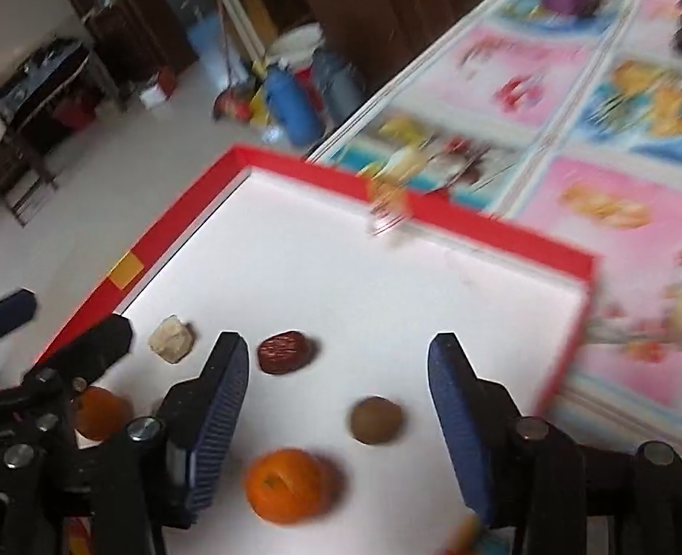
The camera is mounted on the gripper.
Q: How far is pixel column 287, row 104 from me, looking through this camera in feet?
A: 5.2 feet
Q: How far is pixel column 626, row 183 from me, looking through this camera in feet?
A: 0.7 feet
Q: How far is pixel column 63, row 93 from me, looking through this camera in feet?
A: 10.4 feet
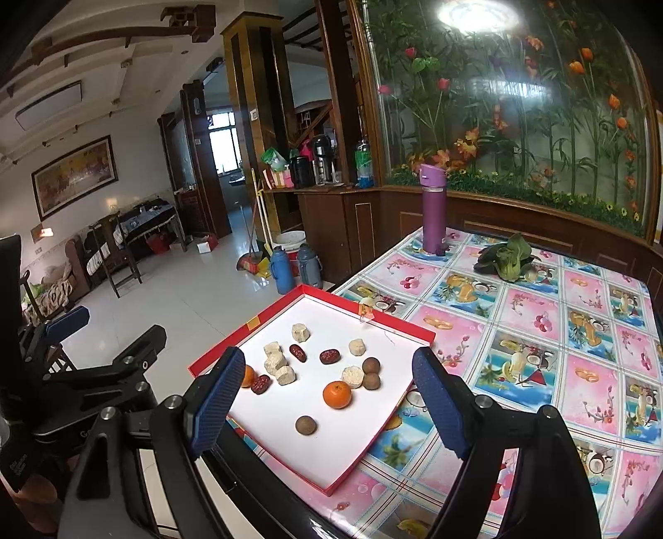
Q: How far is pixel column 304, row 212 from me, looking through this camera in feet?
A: 5.9 feet
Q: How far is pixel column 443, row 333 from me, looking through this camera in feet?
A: 1.2 feet
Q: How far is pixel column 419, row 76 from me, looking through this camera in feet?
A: 3.4 feet
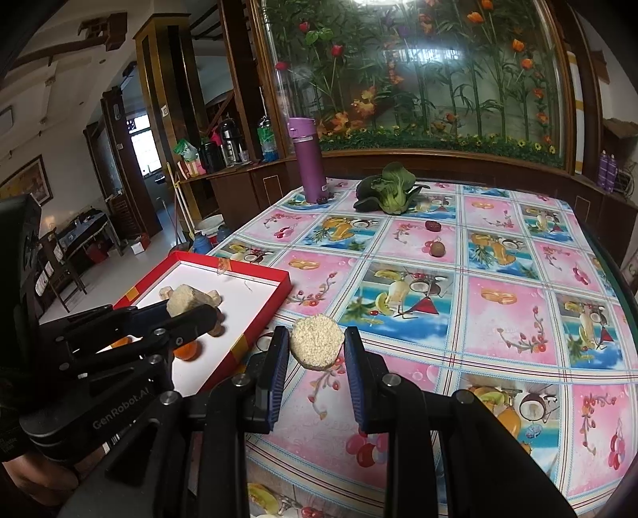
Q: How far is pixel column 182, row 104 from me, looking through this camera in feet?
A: 5.1 feet
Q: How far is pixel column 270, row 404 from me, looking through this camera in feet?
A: 0.2 feet
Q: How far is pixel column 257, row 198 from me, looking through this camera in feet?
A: 5.1 feet
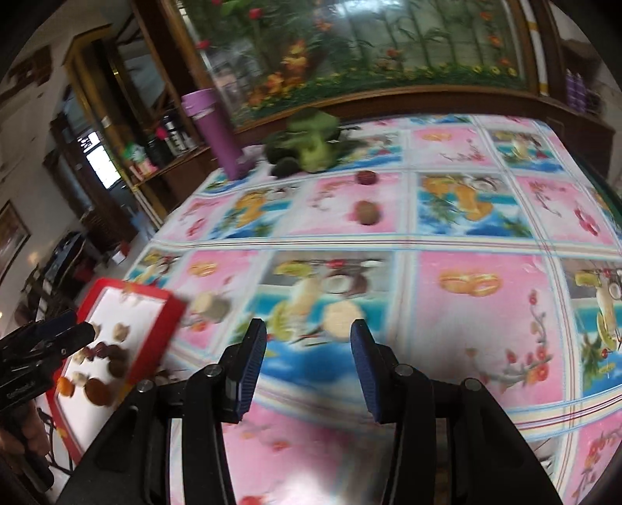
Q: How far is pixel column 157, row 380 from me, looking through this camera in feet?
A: 0.6 feet
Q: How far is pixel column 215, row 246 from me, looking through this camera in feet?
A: 1.0 feet
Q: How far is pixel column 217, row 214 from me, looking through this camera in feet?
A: 1.2 feet
